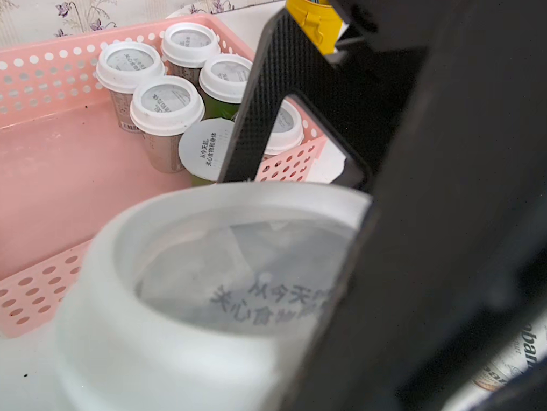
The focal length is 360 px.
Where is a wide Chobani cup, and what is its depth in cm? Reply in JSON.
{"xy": [191, 46], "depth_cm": 44.1}
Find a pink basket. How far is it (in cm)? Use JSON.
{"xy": [19, 161], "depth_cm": 38.3}
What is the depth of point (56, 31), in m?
0.531
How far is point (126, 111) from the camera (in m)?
0.411
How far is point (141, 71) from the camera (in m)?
0.380
